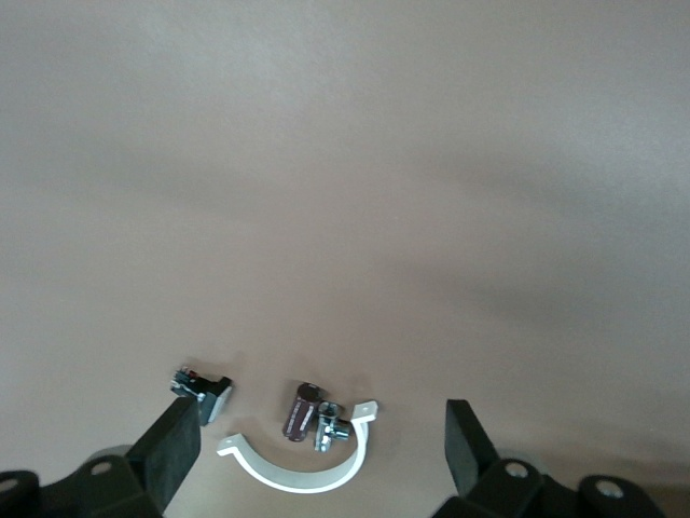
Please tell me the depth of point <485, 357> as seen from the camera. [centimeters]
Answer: 43.1
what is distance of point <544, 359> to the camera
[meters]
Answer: 0.424
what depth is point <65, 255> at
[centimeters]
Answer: 44.8
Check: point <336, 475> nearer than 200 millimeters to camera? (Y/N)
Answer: N
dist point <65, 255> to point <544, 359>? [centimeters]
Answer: 51.9
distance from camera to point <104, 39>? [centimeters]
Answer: 36.7
